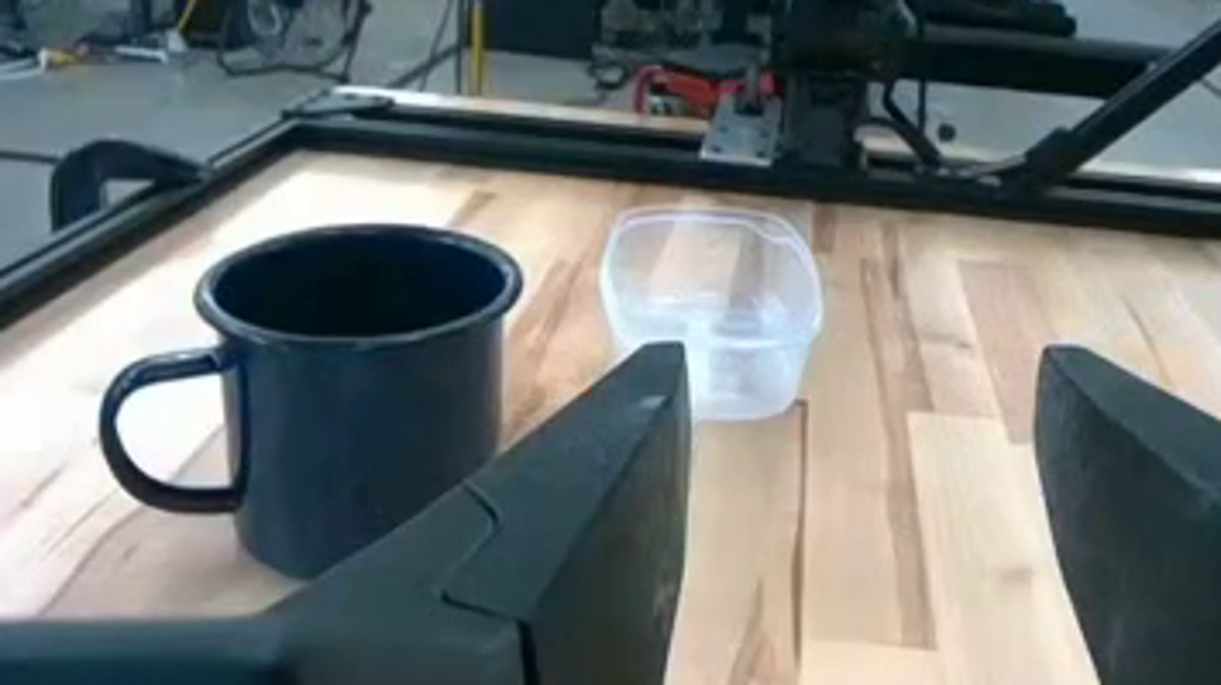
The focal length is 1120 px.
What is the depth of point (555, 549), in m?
0.067
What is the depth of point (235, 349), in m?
0.329
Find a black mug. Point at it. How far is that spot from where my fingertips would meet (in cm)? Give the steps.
Where the fingertips would meet: at (870, 394), depth ≈ 11.0 cm
Black mug: at (362, 359), depth ≈ 32.4 cm
Forward = object depth - fingertip depth = 32.4 - 11.0 = 21.4 cm
Right of the fingertips ≈ -12.8 cm
Down from the fingertips ≈ 2.8 cm
Total distance = √(forward² + right² + down²) = √(21.4² + (-12.8)² + 2.8²) = 25.1 cm
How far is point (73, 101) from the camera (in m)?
2.784
